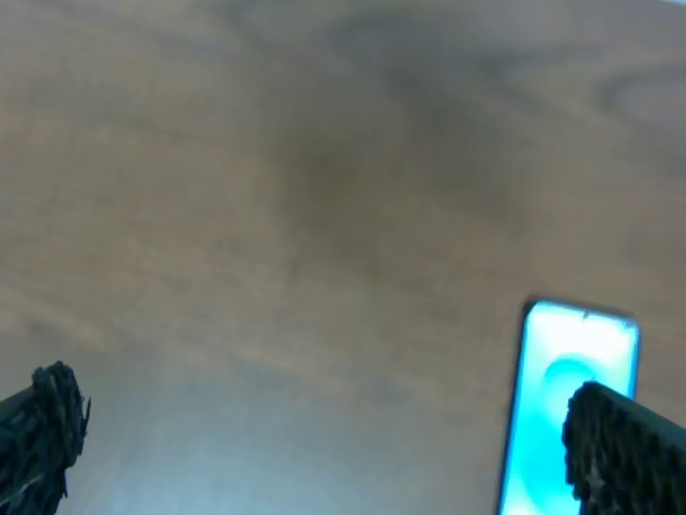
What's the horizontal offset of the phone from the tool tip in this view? Right by 167 millimetres
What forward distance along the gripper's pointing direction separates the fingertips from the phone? ~194 millimetres
